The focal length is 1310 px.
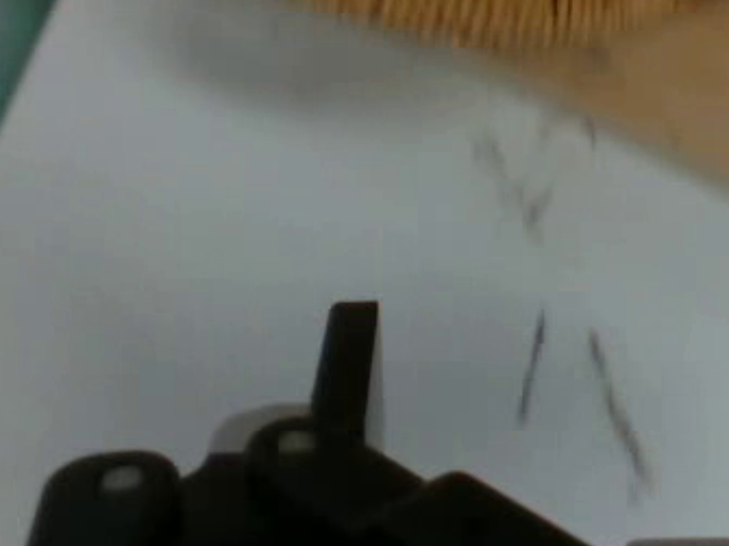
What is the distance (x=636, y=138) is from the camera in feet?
1.17

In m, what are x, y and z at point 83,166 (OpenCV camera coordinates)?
(-0.081, -0.031, 0.386)

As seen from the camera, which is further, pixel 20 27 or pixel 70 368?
pixel 20 27

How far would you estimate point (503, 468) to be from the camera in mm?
346

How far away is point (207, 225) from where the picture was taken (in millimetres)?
375

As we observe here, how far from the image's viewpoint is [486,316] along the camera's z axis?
14.01 inches

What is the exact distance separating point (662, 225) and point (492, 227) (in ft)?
0.15

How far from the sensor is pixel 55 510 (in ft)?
0.43

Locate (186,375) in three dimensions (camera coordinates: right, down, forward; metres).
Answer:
(-0.048, 0.028, 0.365)

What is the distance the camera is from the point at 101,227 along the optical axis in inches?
14.99

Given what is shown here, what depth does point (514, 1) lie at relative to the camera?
1.035 feet

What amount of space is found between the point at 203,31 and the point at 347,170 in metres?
0.06

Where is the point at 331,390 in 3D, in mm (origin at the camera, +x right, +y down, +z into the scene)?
(-4, 14, 154)

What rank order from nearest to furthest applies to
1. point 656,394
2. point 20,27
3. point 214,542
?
point 214,542
point 656,394
point 20,27

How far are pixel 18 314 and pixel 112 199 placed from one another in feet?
0.13

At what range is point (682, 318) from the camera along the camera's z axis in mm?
347

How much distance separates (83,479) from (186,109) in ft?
0.85

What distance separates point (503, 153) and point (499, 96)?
0.02m

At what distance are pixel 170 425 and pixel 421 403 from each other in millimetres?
68

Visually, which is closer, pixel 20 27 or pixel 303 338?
pixel 303 338

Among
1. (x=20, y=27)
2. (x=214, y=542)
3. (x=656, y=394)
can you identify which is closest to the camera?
(x=214, y=542)

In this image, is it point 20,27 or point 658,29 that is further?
point 20,27

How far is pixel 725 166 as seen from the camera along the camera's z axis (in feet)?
1.16
